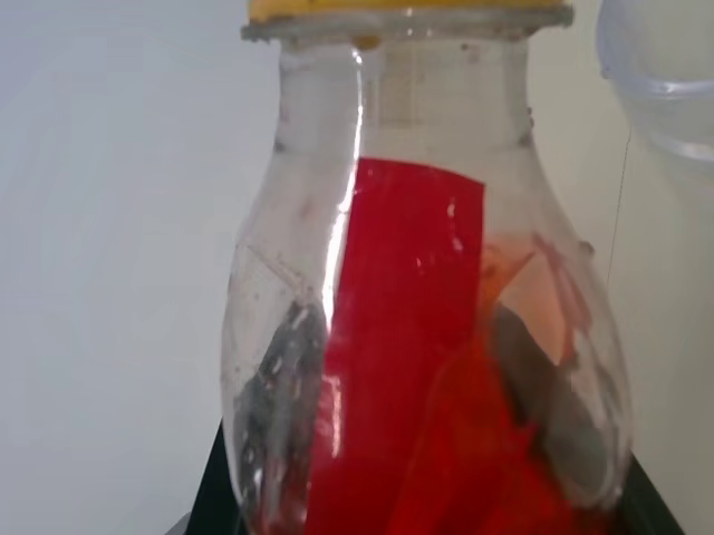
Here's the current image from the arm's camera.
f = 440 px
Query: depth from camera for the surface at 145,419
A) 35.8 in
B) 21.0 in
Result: B
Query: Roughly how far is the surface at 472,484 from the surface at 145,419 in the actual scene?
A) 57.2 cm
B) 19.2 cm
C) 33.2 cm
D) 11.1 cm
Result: A
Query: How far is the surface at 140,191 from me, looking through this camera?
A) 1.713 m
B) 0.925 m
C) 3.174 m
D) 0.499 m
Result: D
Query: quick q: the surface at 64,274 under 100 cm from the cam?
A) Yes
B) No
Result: A
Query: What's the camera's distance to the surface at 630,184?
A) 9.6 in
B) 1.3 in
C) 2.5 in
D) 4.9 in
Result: A
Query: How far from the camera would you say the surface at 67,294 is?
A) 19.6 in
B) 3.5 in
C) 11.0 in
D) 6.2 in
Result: A
